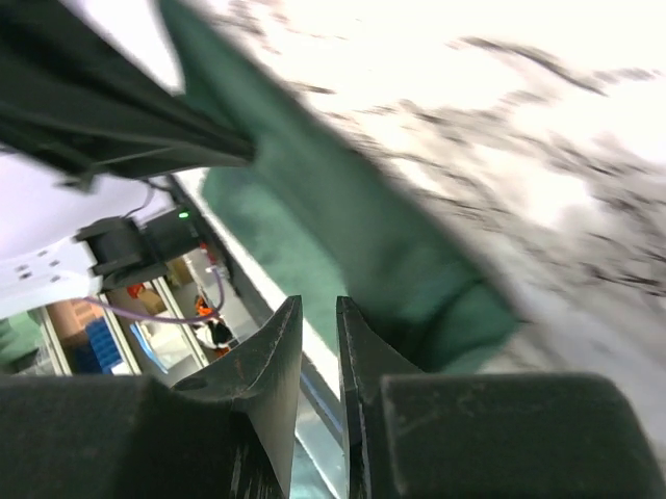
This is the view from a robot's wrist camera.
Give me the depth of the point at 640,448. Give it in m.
0.031 m
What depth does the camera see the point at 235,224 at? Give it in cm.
30.7 cm
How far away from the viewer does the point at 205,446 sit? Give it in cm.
4.9 cm
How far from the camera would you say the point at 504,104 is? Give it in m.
0.089 m
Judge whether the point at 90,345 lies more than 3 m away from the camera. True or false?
false
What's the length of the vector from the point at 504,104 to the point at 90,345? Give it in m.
2.590 m
